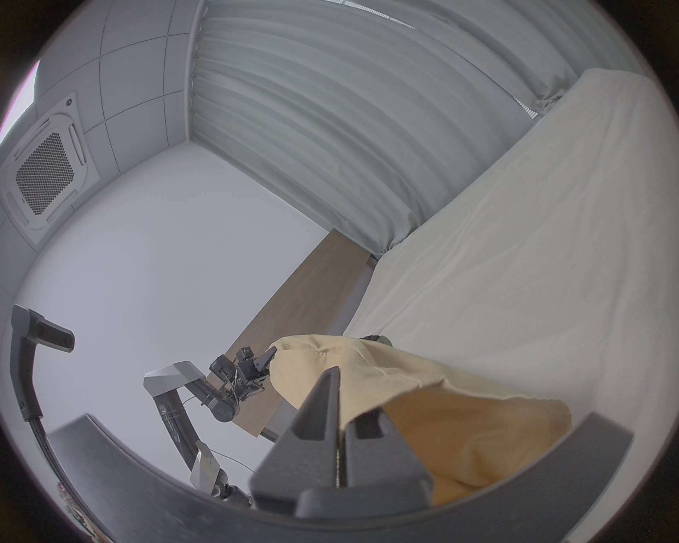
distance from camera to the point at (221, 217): 4.1 feet
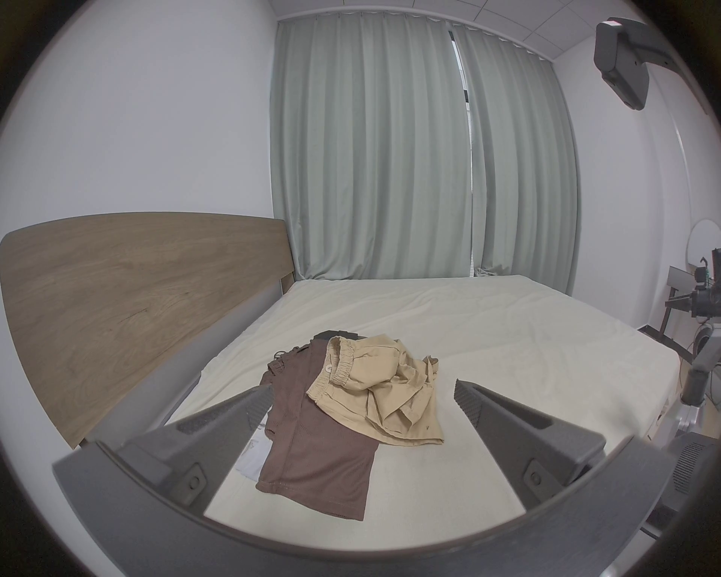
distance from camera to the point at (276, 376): 1.4 feet
